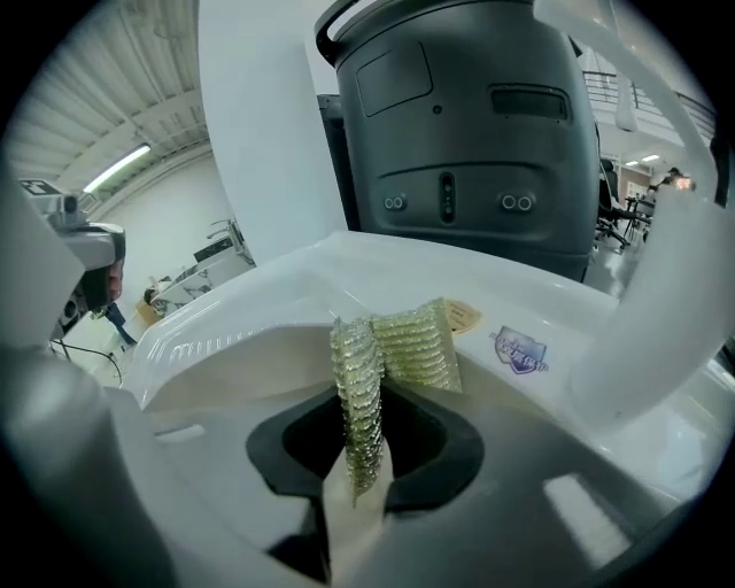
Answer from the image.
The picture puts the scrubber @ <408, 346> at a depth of 10.1 centimeters.
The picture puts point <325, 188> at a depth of 34.6 centimeters.
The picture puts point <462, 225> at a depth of 27.1 centimeters.
